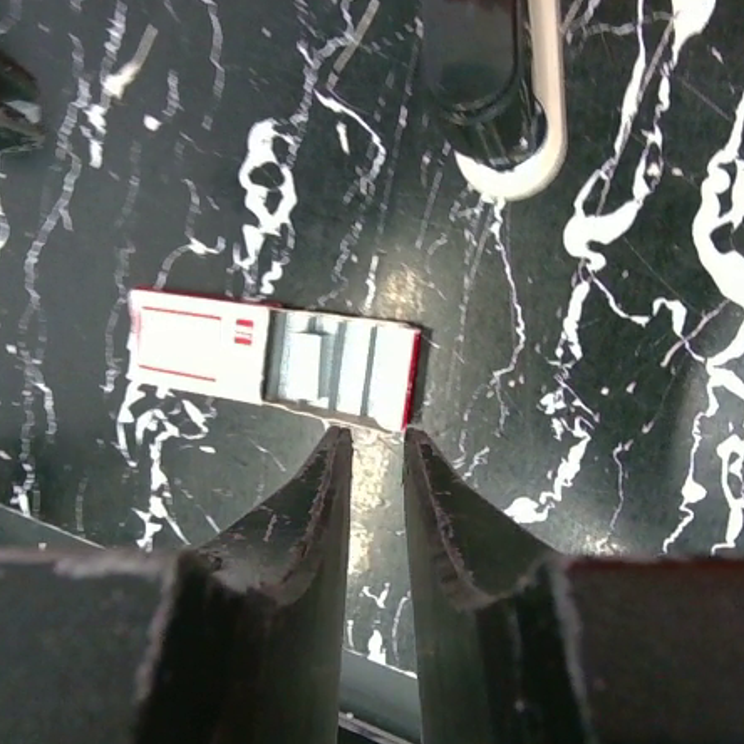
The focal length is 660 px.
The estimated width of the red-and-white box at pixel x=277, y=362 is 3.8 cm.
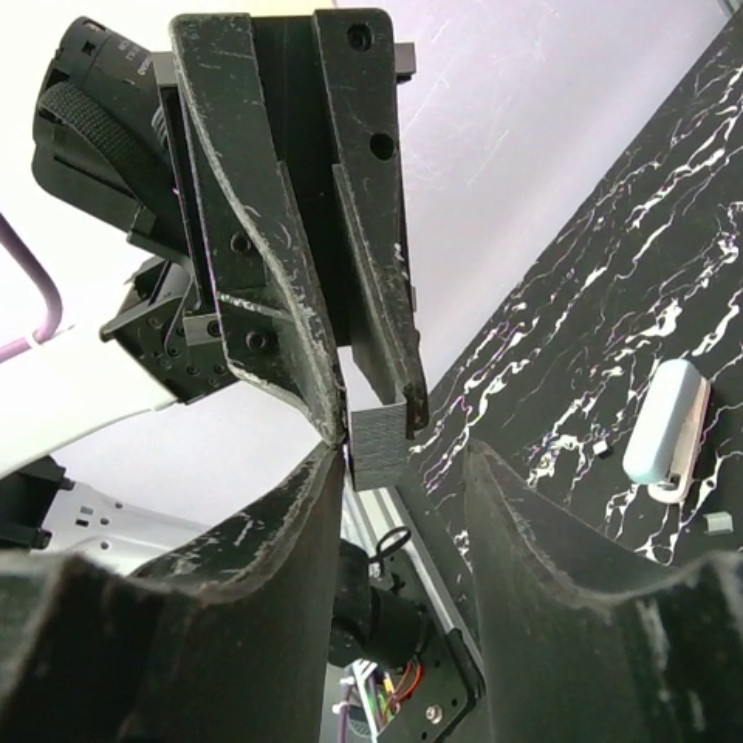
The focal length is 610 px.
The estimated width of the strip at pixel x=400, y=465 is 1.3 cm.
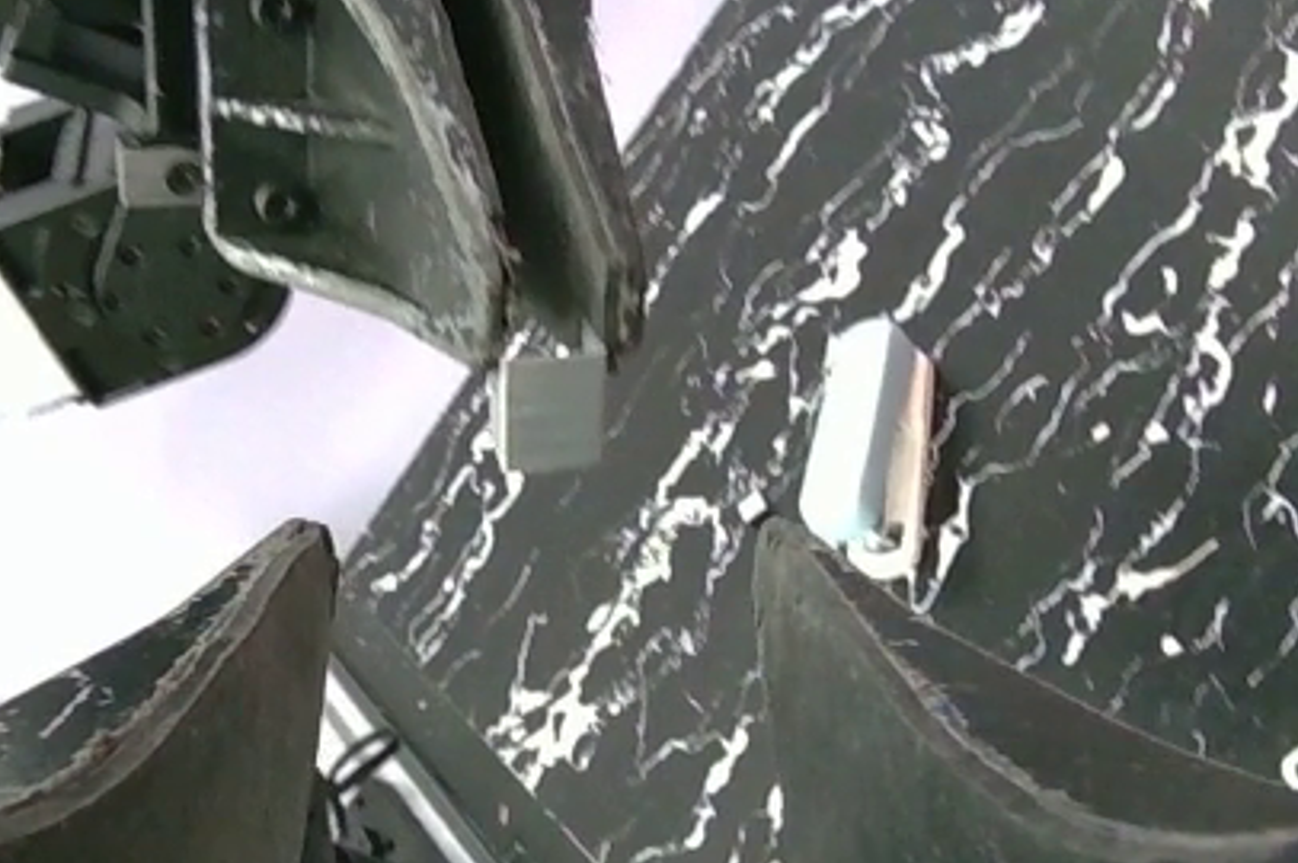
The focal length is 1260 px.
The estimated width of the staples at pixel x=551, y=407 is 1.3 cm.
